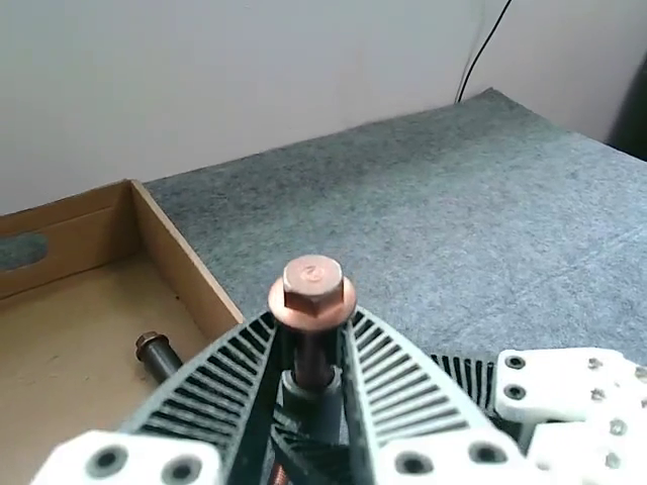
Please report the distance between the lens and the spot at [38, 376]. Approx. 260 millimetres.
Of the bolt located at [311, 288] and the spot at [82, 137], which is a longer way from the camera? The spot at [82, 137].
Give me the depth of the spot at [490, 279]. Approx. 364 millimetres.
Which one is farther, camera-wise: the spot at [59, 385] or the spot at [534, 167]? The spot at [534, 167].
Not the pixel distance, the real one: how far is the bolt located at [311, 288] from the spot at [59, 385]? Approx. 219 millimetres.
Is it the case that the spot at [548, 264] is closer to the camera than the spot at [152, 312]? Nope.
